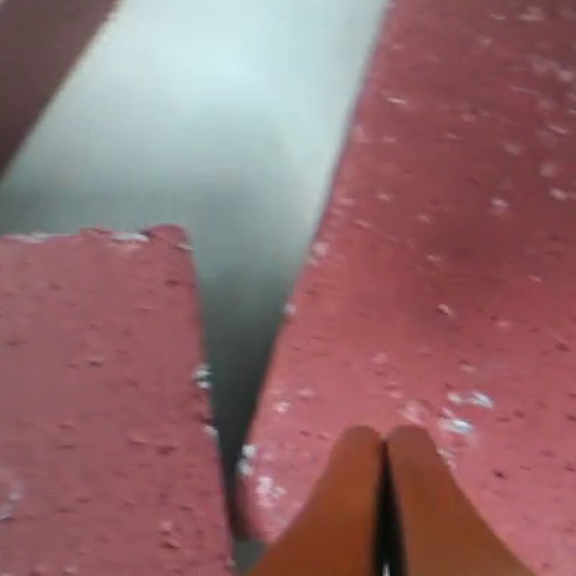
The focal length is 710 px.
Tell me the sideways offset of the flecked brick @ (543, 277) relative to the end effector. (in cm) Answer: right: 3.8
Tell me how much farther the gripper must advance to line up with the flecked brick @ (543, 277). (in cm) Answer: 5.7
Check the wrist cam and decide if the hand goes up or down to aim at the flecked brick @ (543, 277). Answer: up
